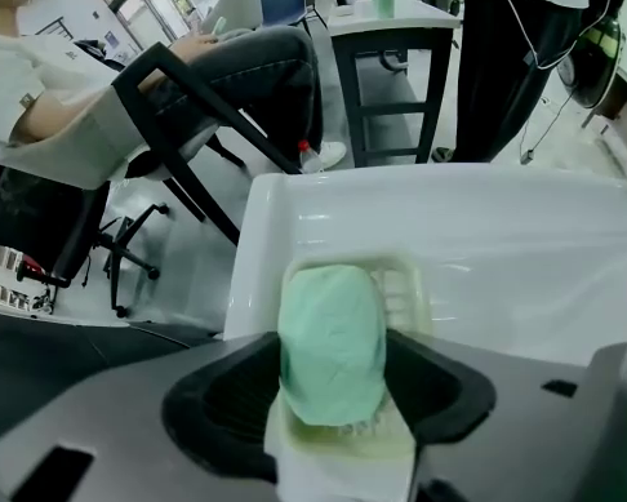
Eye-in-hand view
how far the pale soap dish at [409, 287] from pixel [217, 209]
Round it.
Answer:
19 inches.
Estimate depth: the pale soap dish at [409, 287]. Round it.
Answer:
4 inches.
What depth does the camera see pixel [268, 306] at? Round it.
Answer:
5 inches.
